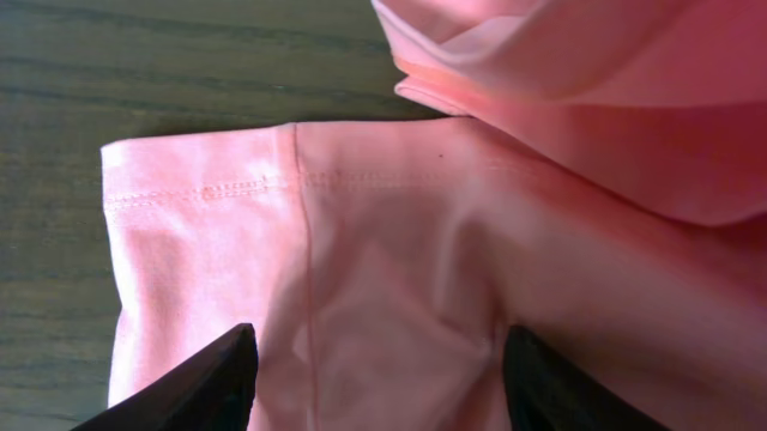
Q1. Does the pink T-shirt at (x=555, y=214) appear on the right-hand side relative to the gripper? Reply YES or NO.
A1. YES

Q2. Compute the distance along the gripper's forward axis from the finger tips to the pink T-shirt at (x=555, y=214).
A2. 1.9 cm

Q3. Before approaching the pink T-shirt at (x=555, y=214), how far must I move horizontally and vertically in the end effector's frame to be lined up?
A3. right 4.5 cm and up 2.9 cm

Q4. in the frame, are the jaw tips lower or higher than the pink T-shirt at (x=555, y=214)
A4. lower

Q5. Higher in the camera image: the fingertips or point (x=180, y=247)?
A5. point (x=180, y=247)

